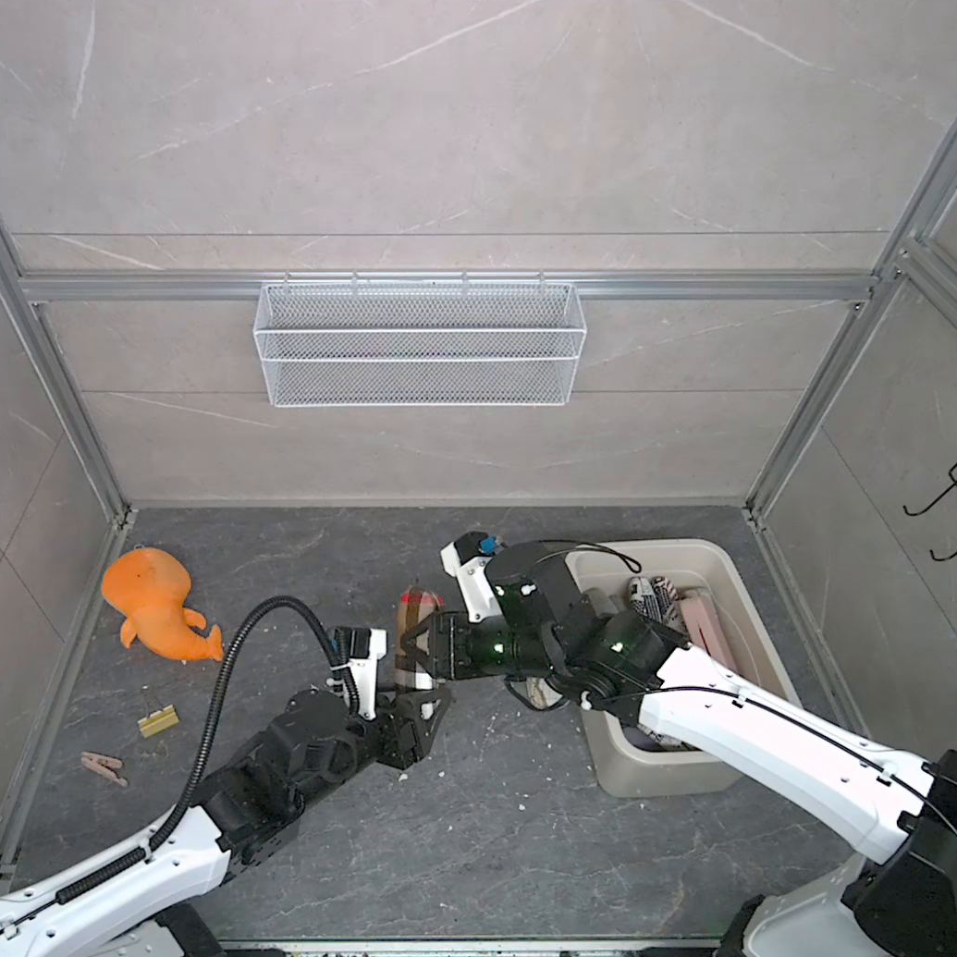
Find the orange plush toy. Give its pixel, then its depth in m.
(150, 586), 1.016 m
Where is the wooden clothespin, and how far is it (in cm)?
(108, 766), 91.2 cm
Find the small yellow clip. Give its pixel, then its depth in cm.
(166, 717), 95.3 cm
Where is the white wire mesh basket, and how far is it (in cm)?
(301, 329), 93.8 cm
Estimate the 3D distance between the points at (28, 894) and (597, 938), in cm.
61.8
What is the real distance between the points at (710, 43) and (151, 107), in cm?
63.1
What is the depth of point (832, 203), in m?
0.88
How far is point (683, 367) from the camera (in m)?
1.05
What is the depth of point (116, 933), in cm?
49.3
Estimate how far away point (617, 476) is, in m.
1.22
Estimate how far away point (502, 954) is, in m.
0.79
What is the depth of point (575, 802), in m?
0.89
